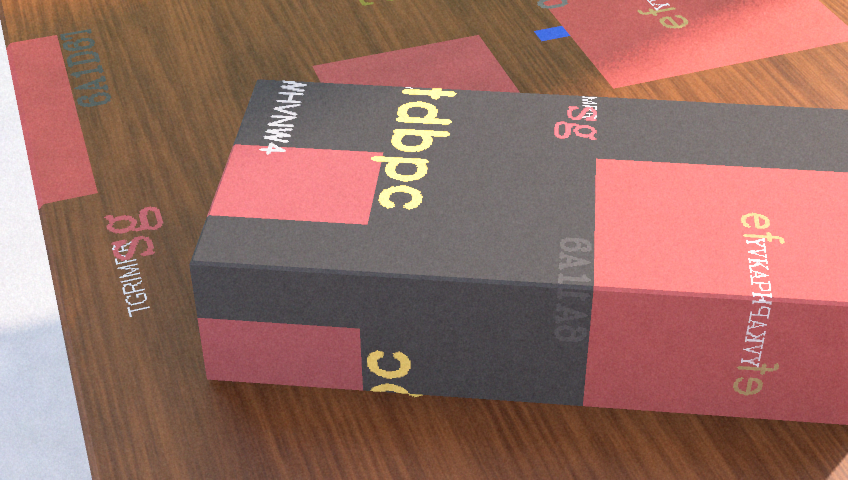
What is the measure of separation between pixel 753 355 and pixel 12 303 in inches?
44.65

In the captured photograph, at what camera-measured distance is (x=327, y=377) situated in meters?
0.370

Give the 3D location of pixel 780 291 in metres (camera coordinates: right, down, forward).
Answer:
(0.088, 0.013, 0.338)

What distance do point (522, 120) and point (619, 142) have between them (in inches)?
1.14

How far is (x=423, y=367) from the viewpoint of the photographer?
36.4cm

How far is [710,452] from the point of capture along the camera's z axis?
1.163ft

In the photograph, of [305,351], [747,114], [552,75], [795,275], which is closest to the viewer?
[795,275]

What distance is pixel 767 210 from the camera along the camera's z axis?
0.363 meters

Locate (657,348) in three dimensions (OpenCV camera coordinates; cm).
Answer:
(6.0, 2.8, 35.0)

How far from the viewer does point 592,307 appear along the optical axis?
344 millimetres

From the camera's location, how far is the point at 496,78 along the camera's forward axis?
1.614 feet

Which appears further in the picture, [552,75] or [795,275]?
[552,75]

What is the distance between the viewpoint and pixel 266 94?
1.338 ft

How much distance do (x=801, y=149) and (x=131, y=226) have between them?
0.203 m

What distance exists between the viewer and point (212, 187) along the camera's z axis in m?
0.444

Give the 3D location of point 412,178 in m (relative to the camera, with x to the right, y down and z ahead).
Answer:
(-0.003, -0.017, 0.375)

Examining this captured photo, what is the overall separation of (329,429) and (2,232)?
1174 mm

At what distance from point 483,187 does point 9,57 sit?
22.4cm

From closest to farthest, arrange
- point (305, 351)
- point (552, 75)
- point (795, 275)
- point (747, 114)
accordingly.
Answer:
point (795, 275)
point (305, 351)
point (747, 114)
point (552, 75)

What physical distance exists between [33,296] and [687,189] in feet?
3.641

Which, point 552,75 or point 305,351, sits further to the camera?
point 552,75

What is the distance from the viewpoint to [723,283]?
0.340 metres

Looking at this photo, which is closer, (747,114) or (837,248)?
(837,248)
